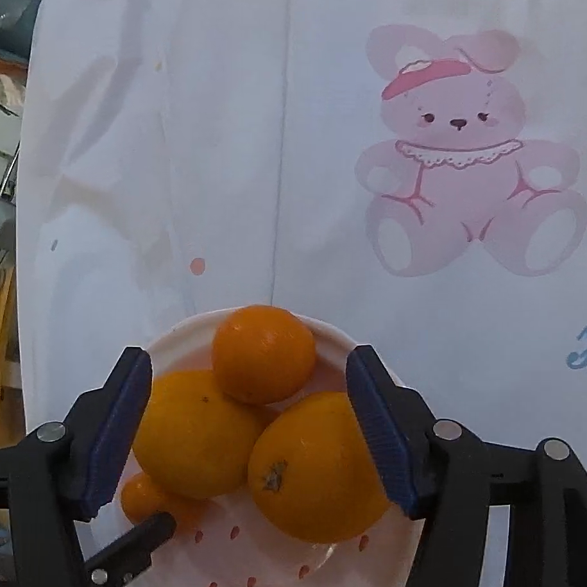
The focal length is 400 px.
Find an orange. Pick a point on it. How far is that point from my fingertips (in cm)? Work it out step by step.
Where the fingertips would meet: at (251, 362), depth ≈ 12.9 cm
Orange: at (265, 352), depth ≈ 14.7 cm
Ahead = object depth − fingertip depth = 14.7 − 12.9 = 1.8 cm
Right of the fingertips ≈ 0.5 cm
Down from the fingertips ≈ 0.1 cm
Distance = √(ahead² + right² + down²) = √(1.8² + 0.5² + 0.1²) = 1.9 cm
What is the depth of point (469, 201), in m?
0.154
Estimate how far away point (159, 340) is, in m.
0.208
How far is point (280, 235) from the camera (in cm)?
20.4
